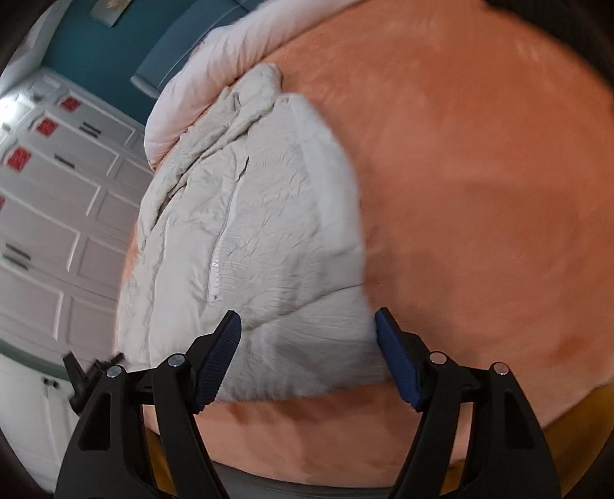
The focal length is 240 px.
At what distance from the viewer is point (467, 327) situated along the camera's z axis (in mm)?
87

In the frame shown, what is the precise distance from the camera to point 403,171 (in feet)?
0.450

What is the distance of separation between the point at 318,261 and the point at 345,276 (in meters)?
0.017

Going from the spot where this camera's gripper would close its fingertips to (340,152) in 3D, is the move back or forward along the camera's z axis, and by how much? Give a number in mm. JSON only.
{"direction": "forward", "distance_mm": 38}

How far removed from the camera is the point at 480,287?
3.51 inches

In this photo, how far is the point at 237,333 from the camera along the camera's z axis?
108 mm

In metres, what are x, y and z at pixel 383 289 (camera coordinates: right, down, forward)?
(0.040, 0.021, 0.121)

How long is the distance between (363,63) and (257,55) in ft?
2.091

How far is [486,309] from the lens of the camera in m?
0.084

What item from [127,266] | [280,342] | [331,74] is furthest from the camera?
[127,266]

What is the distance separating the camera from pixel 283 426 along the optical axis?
0.417 ft

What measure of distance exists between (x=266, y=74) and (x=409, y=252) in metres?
0.385

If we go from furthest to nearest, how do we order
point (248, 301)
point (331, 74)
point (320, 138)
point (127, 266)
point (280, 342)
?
point (127, 266)
point (331, 74)
point (320, 138)
point (248, 301)
point (280, 342)

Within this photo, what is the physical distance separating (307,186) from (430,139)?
0.092 meters

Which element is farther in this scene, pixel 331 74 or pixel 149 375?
pixel 331 74

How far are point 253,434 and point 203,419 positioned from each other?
8.6cm

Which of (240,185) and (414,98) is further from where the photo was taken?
(240,185)

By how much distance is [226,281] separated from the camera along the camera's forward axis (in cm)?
16.7

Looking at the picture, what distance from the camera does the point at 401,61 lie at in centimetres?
17.7

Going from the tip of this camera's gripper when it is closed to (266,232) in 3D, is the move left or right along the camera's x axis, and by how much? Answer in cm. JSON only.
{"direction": "left", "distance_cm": 3.0}

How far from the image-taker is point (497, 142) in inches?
3.92

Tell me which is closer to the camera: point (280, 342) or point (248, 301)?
point (280, 342)

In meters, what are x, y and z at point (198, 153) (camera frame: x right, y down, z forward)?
(-0.174, -0.155, 0.327)

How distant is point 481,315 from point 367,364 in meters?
0.059

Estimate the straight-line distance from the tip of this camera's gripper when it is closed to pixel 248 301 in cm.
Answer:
4.2

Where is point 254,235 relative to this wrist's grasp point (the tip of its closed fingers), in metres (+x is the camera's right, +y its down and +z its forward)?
(-0.039, -0.047, 0.038)

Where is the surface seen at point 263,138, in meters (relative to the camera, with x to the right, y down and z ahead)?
(-0.046, -0.116, 0.223)
